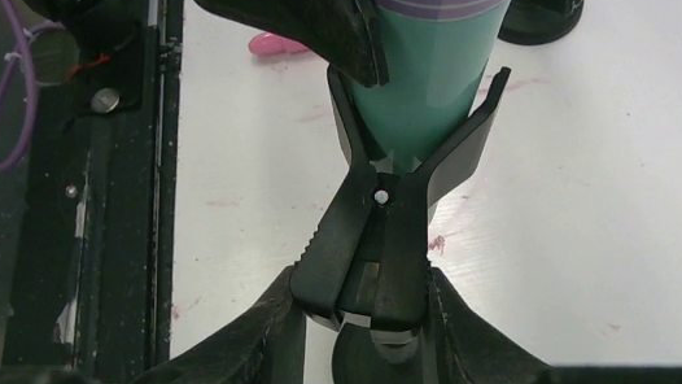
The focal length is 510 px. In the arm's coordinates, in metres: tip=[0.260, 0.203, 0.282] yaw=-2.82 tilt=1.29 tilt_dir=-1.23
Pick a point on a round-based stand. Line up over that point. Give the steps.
Round-based stand: at (377, 383)
Spot straight below the gripper: (368, 279)
Gap right in the picture: about -0.022 m
Gap up in the picture: about -0.004 m
Picture right, in the arm's axes = (cos(yaw), sin(yaw)) = (cos(-2.82), sin(-2.82)) = (-0.949, -0.316)
Picture up, in the arm's axes = (-sin(yaw), cos(yaw)) = (0.316, -0.949)
Move = gap right * picture right + gap up * picture up = -0.022 * (-0.949, -0.316) + (-0.004) * (0.316, -0.949) = (0.020, 0.011) m
New position = tip + move = (0.260, 0.203) + (0.020, 0.011) = (0.280, 0.214) m
Length of the move = sqrt(0.020^2 + 0.011^2) = 0.023 m
Lined up before the move (within 0.02 m)? 0.023 >= 0.02, so no
